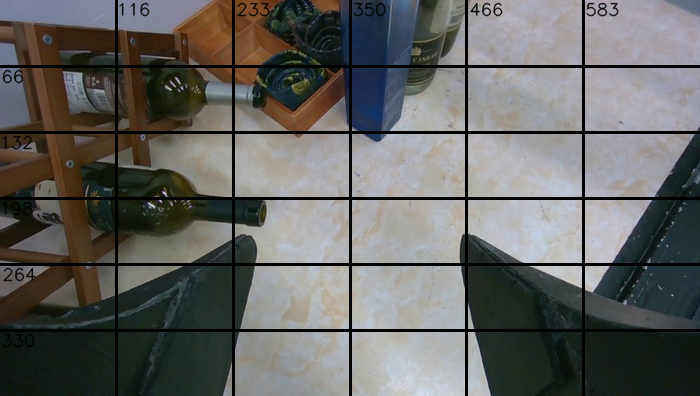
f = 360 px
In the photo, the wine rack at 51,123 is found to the left of the gripper.
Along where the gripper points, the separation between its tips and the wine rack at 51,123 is 0.163 meters.
